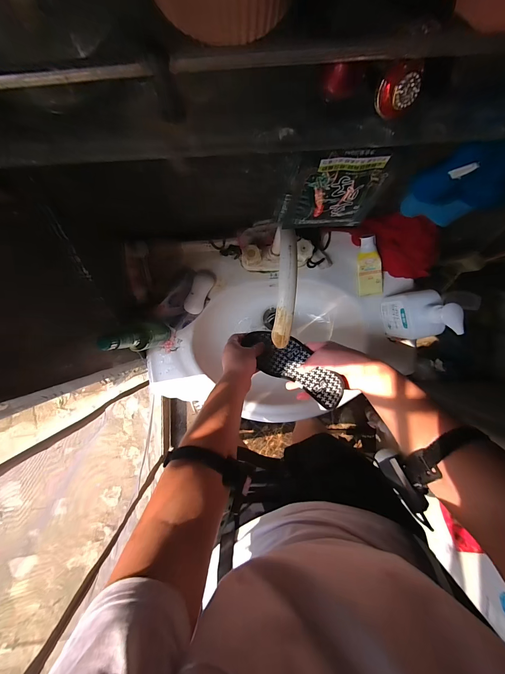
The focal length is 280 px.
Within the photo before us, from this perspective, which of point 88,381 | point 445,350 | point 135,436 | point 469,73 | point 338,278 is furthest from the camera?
point 135,436

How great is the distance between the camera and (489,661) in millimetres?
190

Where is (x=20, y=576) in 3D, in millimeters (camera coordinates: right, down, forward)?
(-1227, 1265, 1463)

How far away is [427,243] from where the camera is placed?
517mm

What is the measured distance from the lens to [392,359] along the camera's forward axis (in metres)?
0.601

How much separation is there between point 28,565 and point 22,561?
34mm

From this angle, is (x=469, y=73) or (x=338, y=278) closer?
(x=469, y=73)

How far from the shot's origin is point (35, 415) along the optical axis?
1.415m

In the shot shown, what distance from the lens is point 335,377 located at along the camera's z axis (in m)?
0.468

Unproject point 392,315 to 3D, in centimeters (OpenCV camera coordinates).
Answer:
(26.7, -4.2, 52.9)

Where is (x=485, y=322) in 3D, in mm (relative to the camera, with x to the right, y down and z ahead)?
(929, -59, 1106)

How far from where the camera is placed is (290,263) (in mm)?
334

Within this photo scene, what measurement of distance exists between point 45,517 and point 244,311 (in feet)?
5.495

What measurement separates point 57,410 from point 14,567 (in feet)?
2.866

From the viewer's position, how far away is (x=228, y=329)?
2.217 ft

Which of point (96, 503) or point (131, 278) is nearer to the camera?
point (131, 278)

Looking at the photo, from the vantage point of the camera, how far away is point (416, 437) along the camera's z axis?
1.149ft

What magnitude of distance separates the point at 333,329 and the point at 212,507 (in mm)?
476

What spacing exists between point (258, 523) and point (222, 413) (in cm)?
20.4

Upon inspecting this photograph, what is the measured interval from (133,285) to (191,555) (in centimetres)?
46.2

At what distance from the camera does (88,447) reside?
1.366 m

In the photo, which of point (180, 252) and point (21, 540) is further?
point (21, 540)

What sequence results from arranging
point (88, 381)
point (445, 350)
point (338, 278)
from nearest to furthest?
point (88, 381)
point (338, 278)
point (445, 350)
